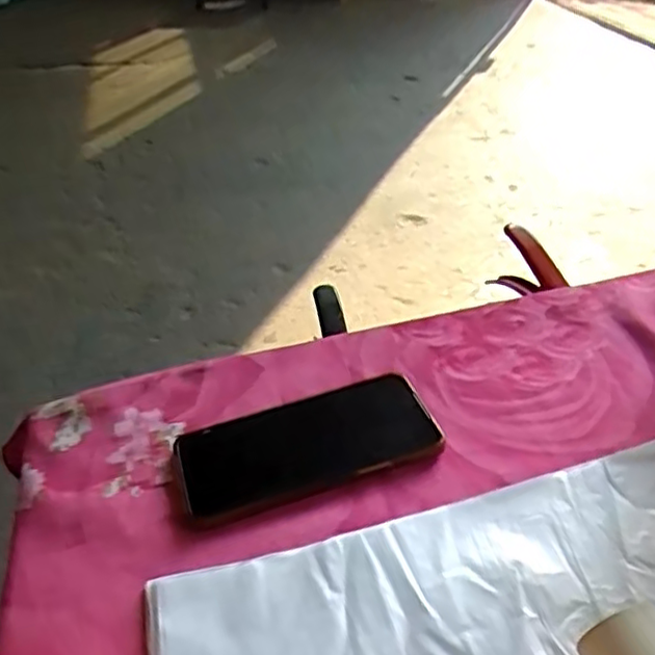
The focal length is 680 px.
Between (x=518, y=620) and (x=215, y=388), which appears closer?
(x=518, y=620)

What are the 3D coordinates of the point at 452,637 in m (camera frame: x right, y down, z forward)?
(0.060, 0.149, 0.326)

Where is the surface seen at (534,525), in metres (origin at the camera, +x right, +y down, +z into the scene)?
(0.113, 0.108, 0.369)

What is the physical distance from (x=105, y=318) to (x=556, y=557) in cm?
129.8

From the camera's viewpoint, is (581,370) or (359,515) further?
(581,370)

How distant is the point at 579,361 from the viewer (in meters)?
0.480

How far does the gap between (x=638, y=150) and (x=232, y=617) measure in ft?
6.597

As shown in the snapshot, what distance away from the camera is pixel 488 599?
34.1cm

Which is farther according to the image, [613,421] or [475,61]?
[475,61]

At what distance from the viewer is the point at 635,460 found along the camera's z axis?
15.54 inches

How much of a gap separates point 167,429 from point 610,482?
28.1 centimetres

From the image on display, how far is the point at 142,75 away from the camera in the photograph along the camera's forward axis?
156.6cm

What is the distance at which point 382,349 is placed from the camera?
0.504 m

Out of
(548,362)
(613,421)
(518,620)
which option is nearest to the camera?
(518,620)

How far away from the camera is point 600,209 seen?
1695 millimetres

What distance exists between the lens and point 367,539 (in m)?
0.372

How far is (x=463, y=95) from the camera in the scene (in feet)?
6.846

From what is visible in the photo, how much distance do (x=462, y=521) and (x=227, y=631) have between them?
0.137 metres

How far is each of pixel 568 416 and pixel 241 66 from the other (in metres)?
1.605

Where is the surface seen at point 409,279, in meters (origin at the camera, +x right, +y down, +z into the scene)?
(0.189, -0.112, 1.569)

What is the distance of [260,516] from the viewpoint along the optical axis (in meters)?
0.392

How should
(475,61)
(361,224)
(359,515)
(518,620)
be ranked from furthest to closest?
(475,61) → (361,224) → (359,515) → (518,620)

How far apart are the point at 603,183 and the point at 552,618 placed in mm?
1678
